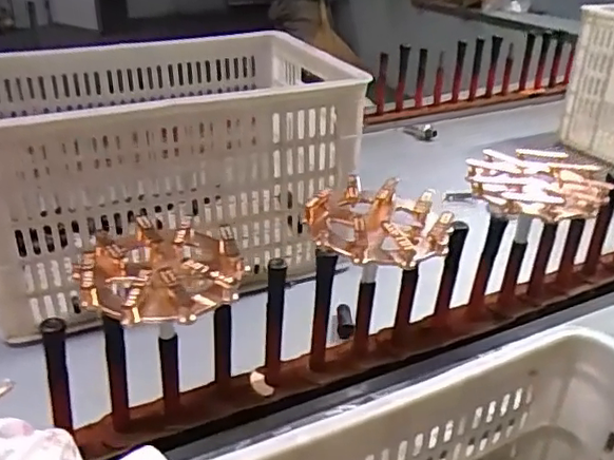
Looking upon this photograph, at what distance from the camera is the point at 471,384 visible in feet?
1.713

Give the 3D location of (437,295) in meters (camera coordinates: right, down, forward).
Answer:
(0.145, 0.073, 0.697)

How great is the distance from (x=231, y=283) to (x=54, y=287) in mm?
293

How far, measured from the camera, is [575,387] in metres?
0.597

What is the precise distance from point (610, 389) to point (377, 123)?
0.871m

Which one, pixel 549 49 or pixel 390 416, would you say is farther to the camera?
pixel 549 49

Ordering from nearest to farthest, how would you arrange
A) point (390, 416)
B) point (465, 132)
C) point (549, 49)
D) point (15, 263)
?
point (390, 416)
point (15, 263)
point (465, 132)
point (549, 49)

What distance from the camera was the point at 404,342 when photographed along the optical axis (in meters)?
0.687

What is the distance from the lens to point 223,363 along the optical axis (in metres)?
0.616

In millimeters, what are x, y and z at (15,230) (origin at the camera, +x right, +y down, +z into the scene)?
(-292, 1, 611)

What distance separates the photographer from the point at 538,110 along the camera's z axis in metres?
1.426

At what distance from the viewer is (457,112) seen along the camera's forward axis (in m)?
1.379

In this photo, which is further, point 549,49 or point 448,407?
point 549,49

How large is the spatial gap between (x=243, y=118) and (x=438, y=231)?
0.281 metres

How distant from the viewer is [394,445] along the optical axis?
504mm

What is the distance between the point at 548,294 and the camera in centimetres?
77.1

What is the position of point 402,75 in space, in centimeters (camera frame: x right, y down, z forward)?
(19.7, -32.0, 129.4)

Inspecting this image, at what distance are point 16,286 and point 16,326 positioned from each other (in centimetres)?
5.1

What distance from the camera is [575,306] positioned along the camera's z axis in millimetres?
767

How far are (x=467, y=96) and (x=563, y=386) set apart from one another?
1.016 m

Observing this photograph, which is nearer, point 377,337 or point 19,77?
point 377,337

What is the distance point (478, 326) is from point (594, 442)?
16.6 centimetres

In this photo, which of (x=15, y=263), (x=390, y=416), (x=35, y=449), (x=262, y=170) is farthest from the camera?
(x=262, y=170)
